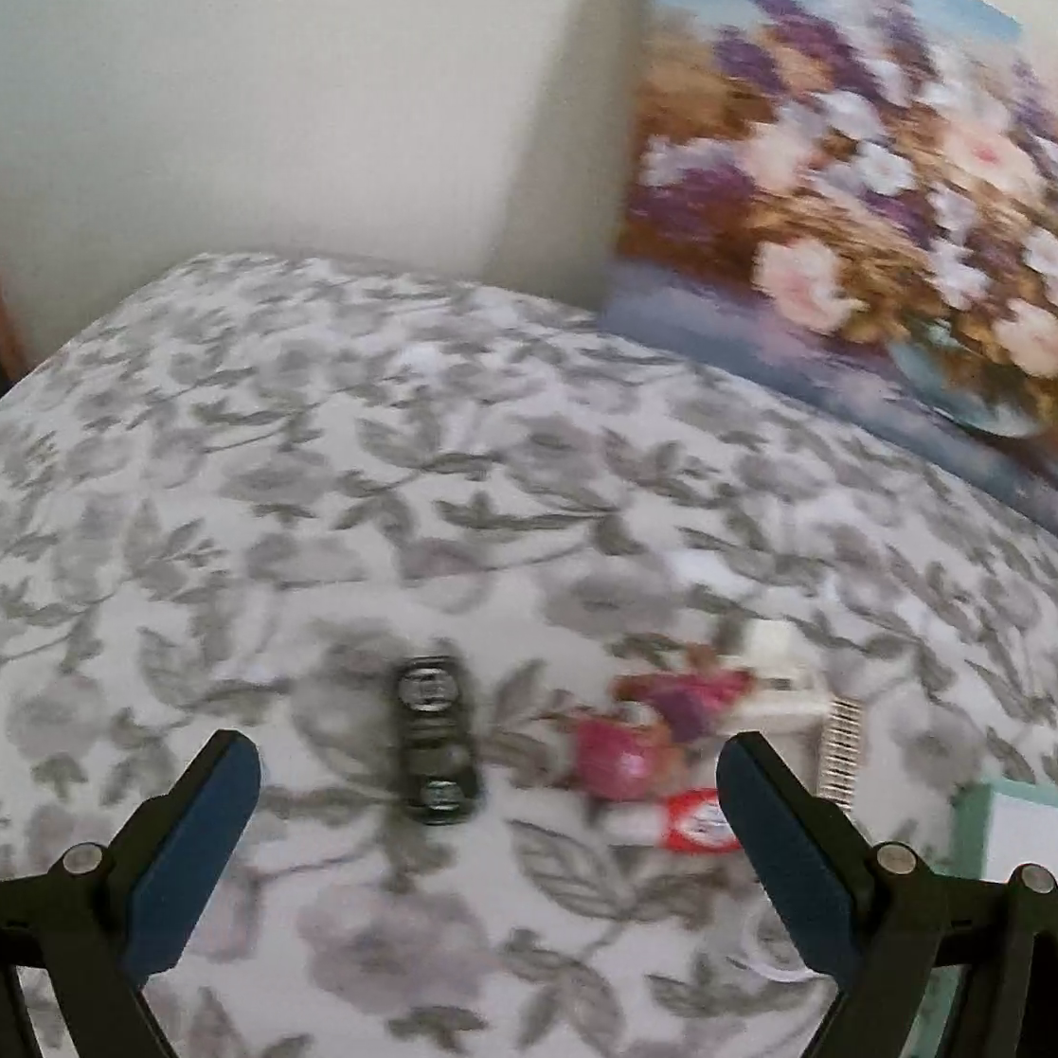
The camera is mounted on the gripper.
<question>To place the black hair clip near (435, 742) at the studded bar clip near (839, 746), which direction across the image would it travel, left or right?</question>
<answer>right</answer>
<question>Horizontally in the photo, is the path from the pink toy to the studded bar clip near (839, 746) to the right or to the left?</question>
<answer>right</answer>
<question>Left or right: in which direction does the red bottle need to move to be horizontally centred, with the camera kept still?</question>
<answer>left</answer>
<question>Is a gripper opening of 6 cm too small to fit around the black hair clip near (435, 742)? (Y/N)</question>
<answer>N</answer>
